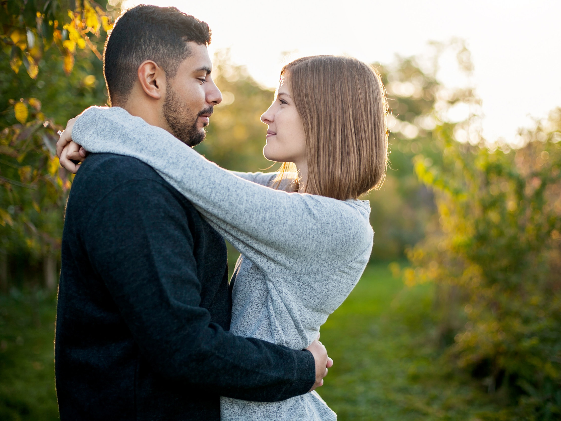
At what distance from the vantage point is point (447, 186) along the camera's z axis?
15.5 feet

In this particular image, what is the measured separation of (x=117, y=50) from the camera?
1557 millimetres

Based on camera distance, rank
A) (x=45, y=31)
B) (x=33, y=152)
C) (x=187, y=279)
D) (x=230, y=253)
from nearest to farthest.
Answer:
(x=187, y=279)
(x=45, y=31)
(x=33, y=152)
(x=230, y=253)

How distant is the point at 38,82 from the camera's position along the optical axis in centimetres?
431

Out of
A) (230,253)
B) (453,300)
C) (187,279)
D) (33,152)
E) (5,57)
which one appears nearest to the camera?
(187,279)

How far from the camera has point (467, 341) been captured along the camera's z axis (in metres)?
5.00

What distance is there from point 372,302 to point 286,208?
9.10 meters

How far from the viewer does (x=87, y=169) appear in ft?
4.12

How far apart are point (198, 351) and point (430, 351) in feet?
19.6

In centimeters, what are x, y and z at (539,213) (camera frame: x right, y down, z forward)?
(257, 3, 451)

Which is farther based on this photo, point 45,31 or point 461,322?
point 461,322

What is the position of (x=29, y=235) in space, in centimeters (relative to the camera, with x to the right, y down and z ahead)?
(-180, 18, 329)

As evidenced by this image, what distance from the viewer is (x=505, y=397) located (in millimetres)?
4554

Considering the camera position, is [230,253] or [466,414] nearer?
[466,414]

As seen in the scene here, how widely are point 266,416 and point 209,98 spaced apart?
1.11 metres

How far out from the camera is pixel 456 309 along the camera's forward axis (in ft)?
21.0

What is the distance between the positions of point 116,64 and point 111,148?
45cm

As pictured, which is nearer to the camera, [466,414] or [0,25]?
[0,25]

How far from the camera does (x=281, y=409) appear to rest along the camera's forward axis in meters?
1.48

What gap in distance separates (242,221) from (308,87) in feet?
2.20

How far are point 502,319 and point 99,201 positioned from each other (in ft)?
15.1

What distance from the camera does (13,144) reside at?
2225mm

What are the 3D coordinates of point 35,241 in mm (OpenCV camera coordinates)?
(-1585, 201, 2975)
